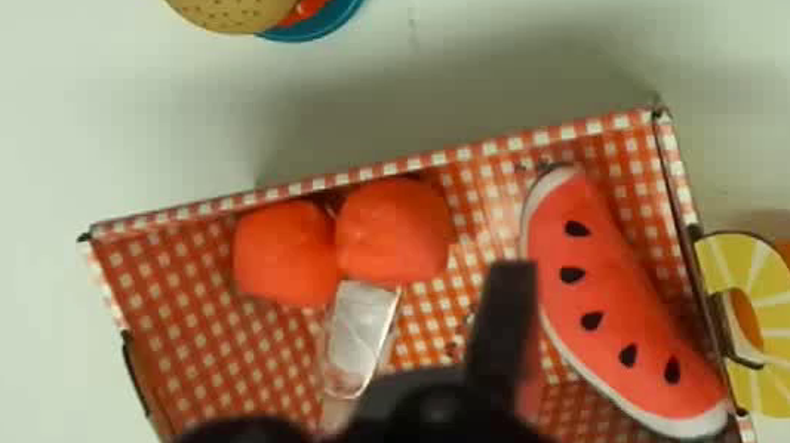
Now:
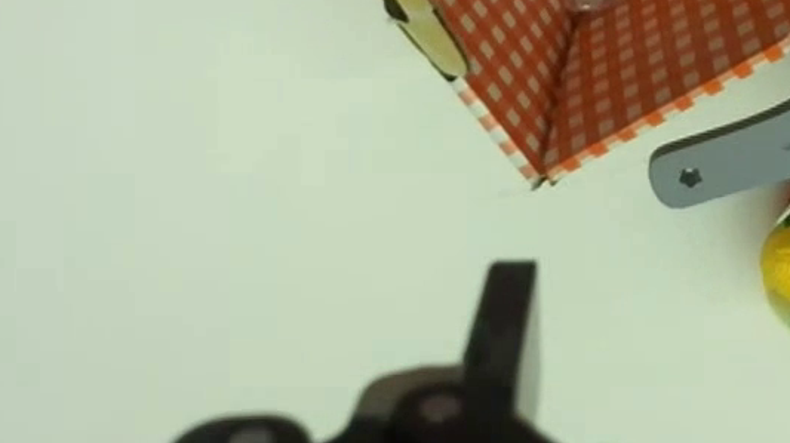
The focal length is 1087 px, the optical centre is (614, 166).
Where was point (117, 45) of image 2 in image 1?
[22, 327]
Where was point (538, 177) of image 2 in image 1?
out of view
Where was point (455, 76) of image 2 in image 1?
out of view
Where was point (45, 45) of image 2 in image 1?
out of view
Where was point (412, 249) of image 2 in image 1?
out of view
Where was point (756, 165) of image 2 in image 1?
out of view
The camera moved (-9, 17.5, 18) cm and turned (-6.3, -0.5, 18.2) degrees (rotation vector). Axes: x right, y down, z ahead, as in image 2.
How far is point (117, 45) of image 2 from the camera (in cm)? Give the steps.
In image 1: (22, 327)
Lens distortion: small
With the camera's turn undone = (22, 327) rotated by (6.3, 0.5, -18.2) degrees = (105, 378)
Disparity in y = 378 - 45 = 333 px
Pixels from centre = 378 - 166 = 212 px
Depth = (focal length × move down - pixels from centre × move ahead) / disparity = (1087 × 17.5 - 212 × 18) / 333 = (19022.5 - 3816) / 333 = 15206.5 / 333 = 45.7 cm
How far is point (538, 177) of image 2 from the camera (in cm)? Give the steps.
In image 1: out of view, so can't triangulate
Estimated depth ≈ 35.5 cm
